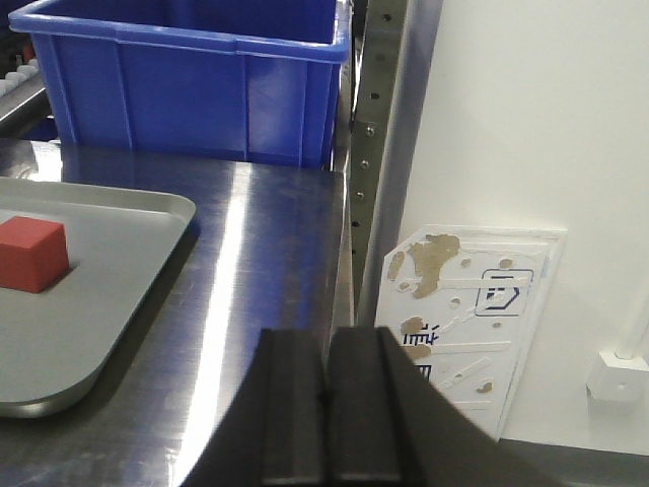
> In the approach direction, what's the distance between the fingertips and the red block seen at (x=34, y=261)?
7.6 in more.
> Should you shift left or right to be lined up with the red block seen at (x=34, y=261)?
Should be left.
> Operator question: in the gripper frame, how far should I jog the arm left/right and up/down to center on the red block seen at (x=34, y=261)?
Move 7.1 in left and 2.6 in down.
